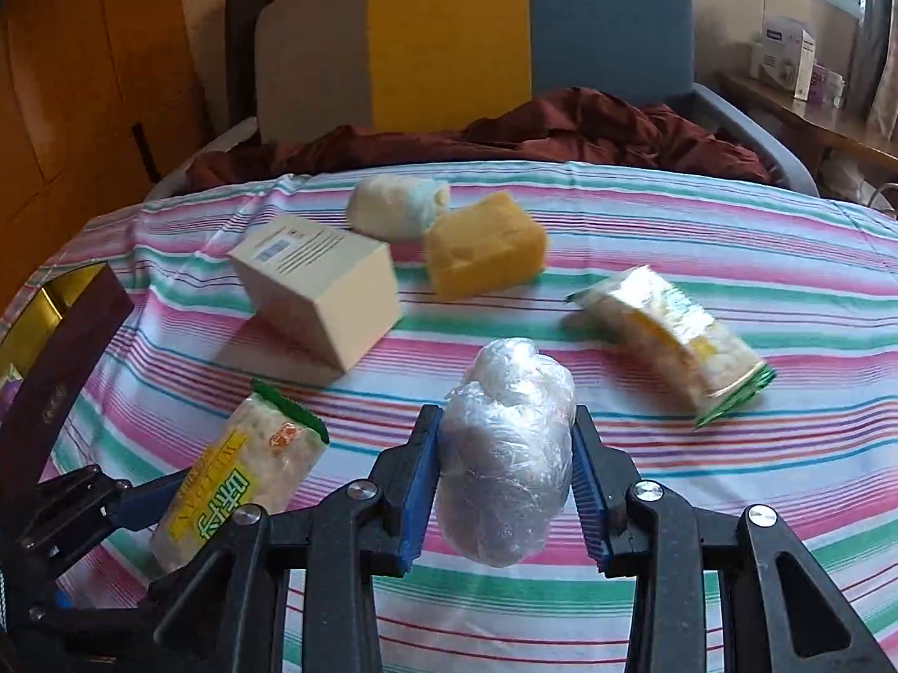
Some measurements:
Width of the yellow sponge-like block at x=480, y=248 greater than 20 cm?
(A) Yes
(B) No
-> B
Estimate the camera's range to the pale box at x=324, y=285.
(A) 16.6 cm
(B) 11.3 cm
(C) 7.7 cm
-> A
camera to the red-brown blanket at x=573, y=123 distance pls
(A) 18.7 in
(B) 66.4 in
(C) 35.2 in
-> A
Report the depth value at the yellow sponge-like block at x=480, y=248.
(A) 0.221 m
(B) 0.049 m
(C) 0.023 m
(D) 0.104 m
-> A
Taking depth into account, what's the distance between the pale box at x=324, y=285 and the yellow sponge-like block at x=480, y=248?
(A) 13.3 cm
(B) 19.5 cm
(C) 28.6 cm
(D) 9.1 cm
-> D
